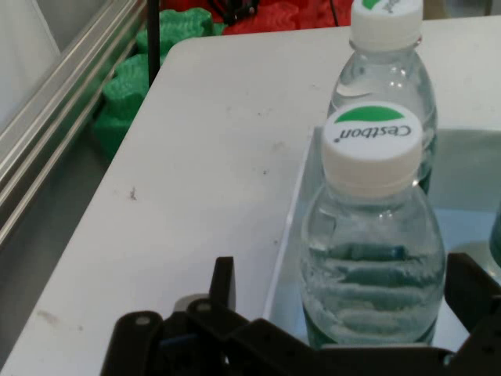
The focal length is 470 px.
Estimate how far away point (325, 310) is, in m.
0.191
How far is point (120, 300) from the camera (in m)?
0.354
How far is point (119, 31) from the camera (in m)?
0.764
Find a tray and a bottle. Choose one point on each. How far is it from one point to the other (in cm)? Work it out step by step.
Tray: at (465, 191), depth ≈ 34.4 cm
Bottle: at (373, 262), depth ≈ 17.0 cm
Gap across the image ≈ 11.4 cm
Depth gap = 34.4 - 17.0 = 17.4 cm
Straight-line distance = sqrt(gap across the image^2 + depth gap^2) = sqrt(11.4^2 + 17.4^2) = 20.8 cm
